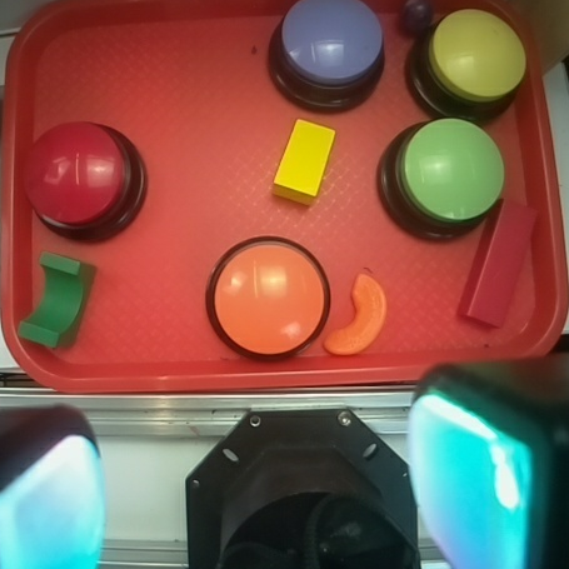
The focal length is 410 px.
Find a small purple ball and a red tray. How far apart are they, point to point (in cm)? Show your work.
Small purple ball: pixel (419, 14), depth ≈ 29.6 cm
Red tray: pixel (130, 89), depth ≈ 31.0 cm
Offset in the image plane ≈ 22.5 cm
Depth offset = 31.0 - 29.6 = 1.4 cm
Total distance = sqrt(offset in the image plane^2 + depth offset^2) = sqrt(22.5^2 + 1.4^2) = 22.5 cm
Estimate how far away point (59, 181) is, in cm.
27.2
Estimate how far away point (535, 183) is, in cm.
30.3
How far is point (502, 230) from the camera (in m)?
0.292
